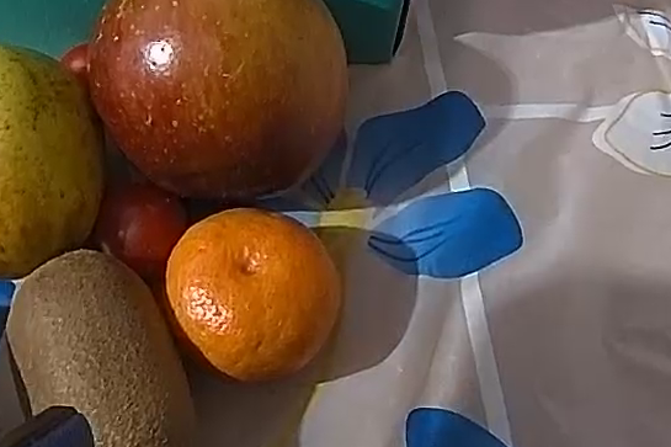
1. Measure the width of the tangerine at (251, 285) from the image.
4.4 cm
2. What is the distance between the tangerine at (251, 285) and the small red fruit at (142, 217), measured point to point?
4.0 cm
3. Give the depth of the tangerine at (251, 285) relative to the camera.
22.0 cm
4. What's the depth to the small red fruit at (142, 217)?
23.7 cm
